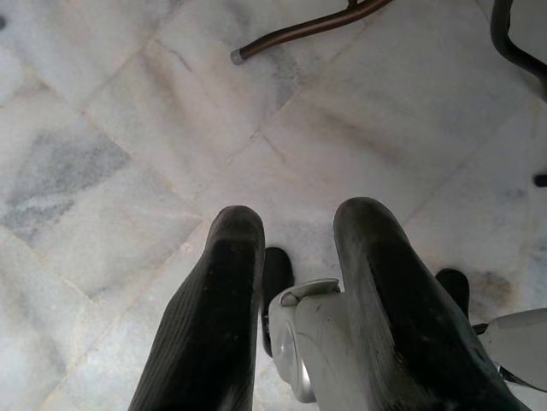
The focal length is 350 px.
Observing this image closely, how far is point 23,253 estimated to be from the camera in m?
0.642

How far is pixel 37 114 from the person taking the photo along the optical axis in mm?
663

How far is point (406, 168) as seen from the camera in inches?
26.41

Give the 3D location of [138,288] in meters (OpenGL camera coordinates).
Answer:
(-0.252, -0.158, -0.641)

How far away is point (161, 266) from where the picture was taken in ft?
2.117

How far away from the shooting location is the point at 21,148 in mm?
657

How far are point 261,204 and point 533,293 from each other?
54.9 centimetres

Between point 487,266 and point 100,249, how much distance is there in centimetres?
73.4

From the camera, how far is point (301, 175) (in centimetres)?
66.6

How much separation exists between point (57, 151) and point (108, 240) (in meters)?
0.197

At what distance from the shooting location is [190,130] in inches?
26.25

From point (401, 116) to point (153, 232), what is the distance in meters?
0.527

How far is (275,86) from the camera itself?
67.8 centimetres

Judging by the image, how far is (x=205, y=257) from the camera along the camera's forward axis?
0.298ft

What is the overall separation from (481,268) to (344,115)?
1.295 feet

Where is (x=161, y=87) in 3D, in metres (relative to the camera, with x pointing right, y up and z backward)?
(-0.219, 0.222, -0.672)

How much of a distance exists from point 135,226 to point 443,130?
0.621 metres

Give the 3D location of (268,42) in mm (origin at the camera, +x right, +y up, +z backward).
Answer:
(-11, 282, -611)
